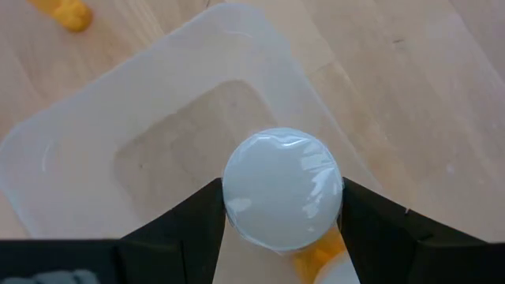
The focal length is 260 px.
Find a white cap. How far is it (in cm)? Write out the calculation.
Location: (282, 190)
Endpoints: (268, 130), (297, 248)
Span in pixels = √((297 − 268)² + (248 − 130)²) = 122 px
True span ≈ 4.3 cm
Distance from the camera = focal length × true span ÷ span in pixels = 260 × 4.3 ÷ 122 = 9.2 cm
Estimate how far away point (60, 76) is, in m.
0.168
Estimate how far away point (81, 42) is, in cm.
17.0
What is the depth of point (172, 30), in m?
0.173
